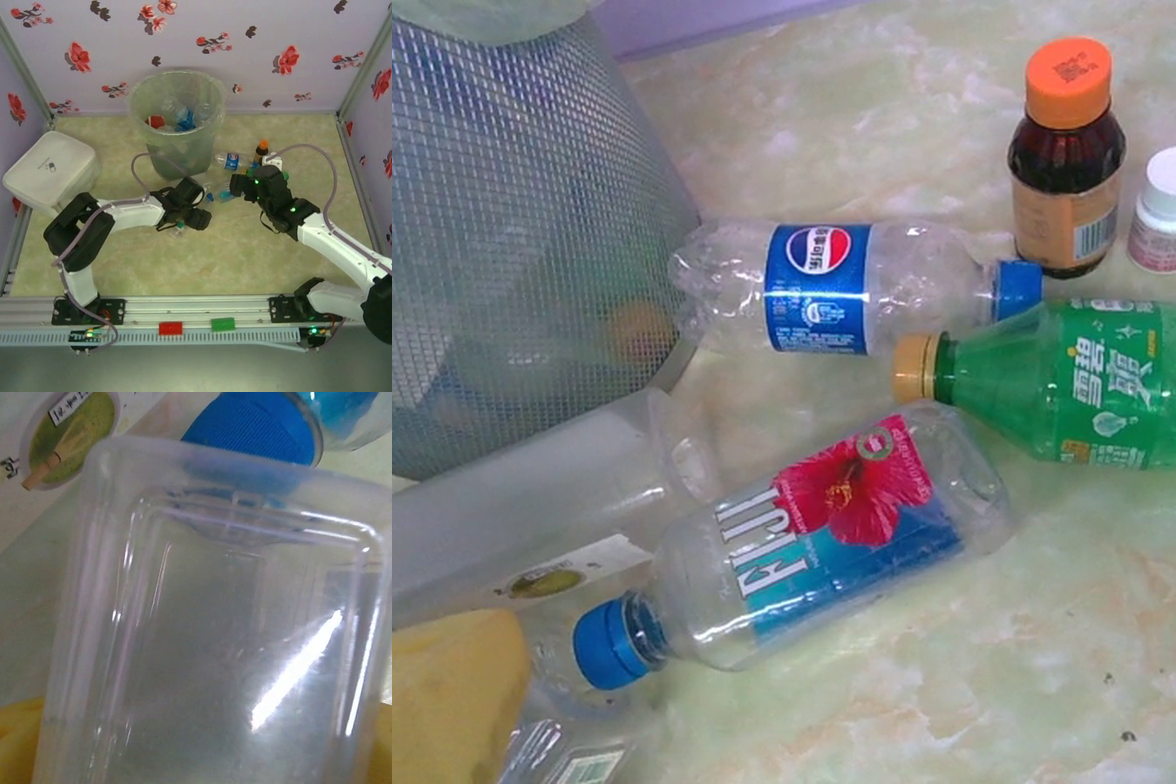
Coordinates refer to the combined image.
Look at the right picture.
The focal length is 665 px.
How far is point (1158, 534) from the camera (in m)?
0.244
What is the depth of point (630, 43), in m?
0.503
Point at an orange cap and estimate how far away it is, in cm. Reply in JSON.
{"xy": [1069, 87], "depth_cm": 22.4}
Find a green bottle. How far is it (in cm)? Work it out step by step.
Pixel: (1159, 385)
Endpoints: (1141, 468), (1145, 304)
Size in pixels = sqrt((1145 - 1141)^2 + (468 - 304)^2) = 164 px
Physical size ≈ 5.6 cm
Depth = focal length * physical size / size in pixels = 665 * 5.6 / 164 = 22.7 cm
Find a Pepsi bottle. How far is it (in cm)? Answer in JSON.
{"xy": [853, 283], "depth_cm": 26.5}
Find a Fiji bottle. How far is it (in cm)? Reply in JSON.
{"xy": [821, 546], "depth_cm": 22.0}
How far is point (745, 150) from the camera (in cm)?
39.9
